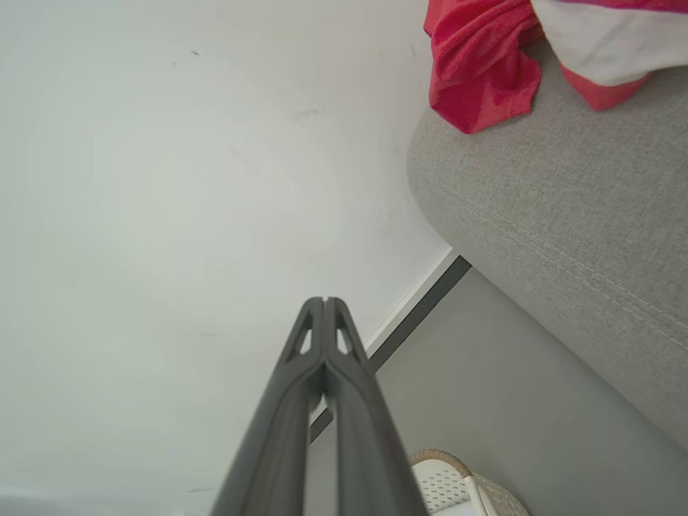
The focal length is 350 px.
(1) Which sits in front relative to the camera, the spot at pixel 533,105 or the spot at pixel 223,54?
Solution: The spot at pixel 533,105
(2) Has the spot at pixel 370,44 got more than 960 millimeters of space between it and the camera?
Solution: No
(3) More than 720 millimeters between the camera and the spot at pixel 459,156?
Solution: No
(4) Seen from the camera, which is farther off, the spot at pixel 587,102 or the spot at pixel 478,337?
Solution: The spot at pixel 478,337
